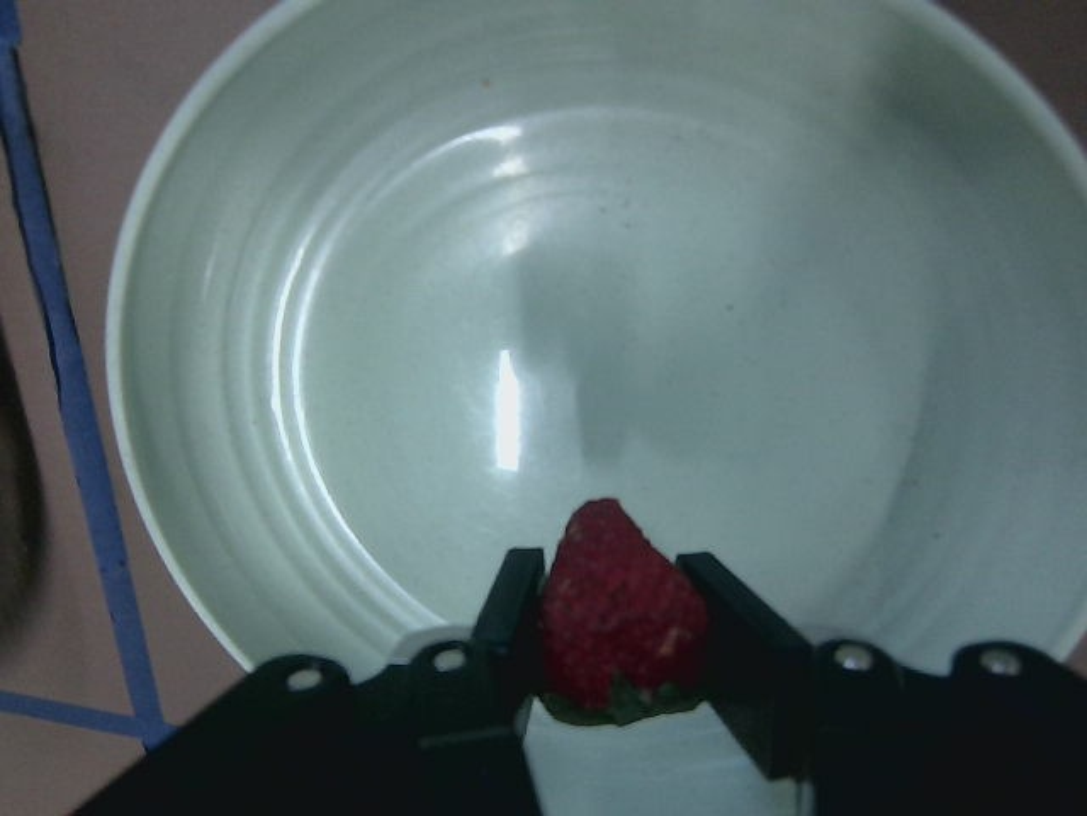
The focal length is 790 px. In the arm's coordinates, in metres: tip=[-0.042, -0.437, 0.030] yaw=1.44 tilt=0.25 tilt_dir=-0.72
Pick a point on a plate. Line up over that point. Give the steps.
Plate: at (473, 267)
Spot straight below the gripper: (614, 597)
Gap right in the image: about -0.033 m
Gap up in the image: about 0.059 m
Image right, in the arm's axes = (cos(yaw), sin(yaw)) = (cos(1.44), sin(1.44)) = (0.130, 0.991)
Image up, in the arm's axes = (-sin(yaw), cos(yaw)) = (-0.991, 0.130)
Move = gap right * image right + gap up * image up = -0.033 * (0.130, 0.991) + 0.059 * (-0.991, 0.130) = (-0.063, -0.025) m
Target = tip + move = (-0.042, -0.437) + (-0.063, -0.025) = (-0.105, -0.462) m
Distance to move = sqrt((-0.063)^2 + (-0.025)^2) = 0.068 m
Lined up to begin with (within 0.02 m)? 0.068 >= 0.02, so no
